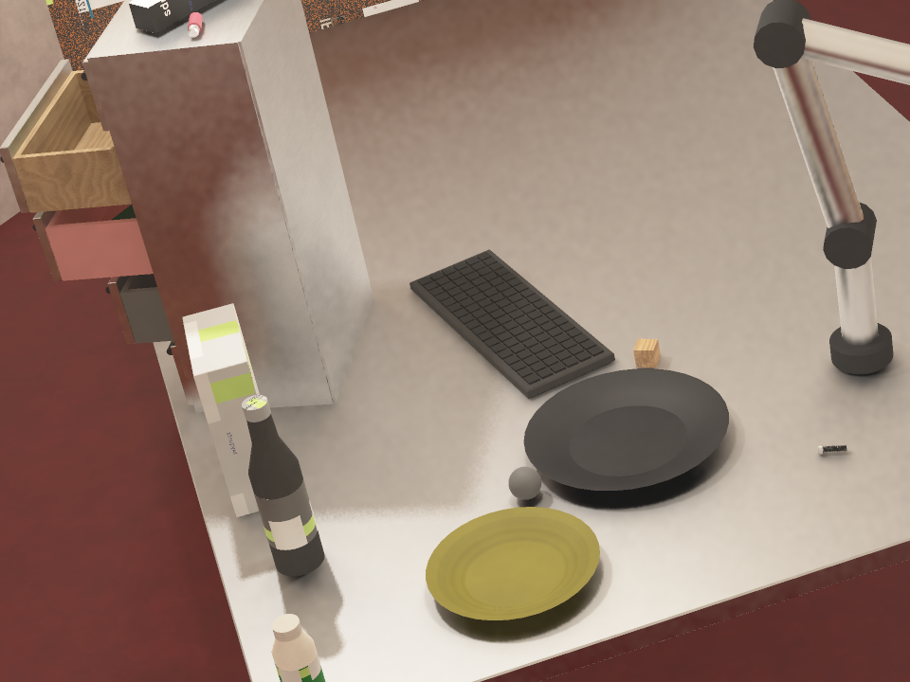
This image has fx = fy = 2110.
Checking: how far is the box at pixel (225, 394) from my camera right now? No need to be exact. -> 8 feet
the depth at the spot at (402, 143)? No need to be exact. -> 11 feet
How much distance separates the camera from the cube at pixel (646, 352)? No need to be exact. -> 9 feet
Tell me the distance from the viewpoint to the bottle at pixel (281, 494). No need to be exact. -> 8 feet
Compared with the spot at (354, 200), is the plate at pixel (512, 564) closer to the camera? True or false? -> true
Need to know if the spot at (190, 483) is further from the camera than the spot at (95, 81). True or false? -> true
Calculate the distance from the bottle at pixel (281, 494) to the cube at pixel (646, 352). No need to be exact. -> 2 feet
